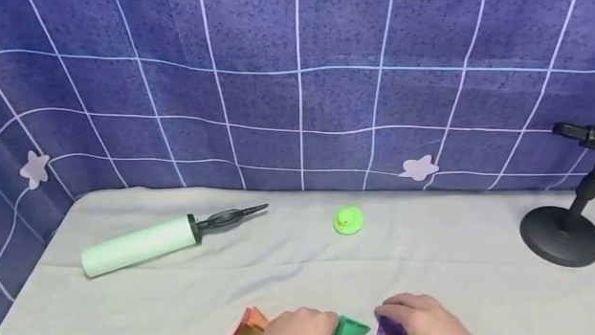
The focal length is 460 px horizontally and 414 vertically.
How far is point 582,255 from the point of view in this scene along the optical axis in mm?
672

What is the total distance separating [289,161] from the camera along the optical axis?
705 millimetres

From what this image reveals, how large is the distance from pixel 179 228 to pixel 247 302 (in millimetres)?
162

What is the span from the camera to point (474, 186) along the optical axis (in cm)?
75.0

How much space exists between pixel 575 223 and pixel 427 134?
0.272 metres

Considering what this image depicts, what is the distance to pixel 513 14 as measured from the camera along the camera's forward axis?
0.500 m

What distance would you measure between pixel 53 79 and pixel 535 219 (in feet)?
2.461

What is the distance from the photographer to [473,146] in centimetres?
65.6

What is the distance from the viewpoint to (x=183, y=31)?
510 mm

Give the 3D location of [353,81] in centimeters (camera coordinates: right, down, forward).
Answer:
(7.2, -12.4, 58.0)

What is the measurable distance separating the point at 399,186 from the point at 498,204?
16.7 centimetres

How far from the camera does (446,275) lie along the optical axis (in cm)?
66.6

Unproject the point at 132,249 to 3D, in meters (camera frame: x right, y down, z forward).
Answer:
(-0.242, 0.132, 0.695)

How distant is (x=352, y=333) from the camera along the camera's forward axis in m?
0.592

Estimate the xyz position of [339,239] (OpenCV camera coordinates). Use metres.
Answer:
(0.066, 0.122, 0.724)

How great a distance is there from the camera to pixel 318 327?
52.6cm

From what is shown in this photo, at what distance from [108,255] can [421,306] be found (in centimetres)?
44.3

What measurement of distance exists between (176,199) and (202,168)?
0.095 m
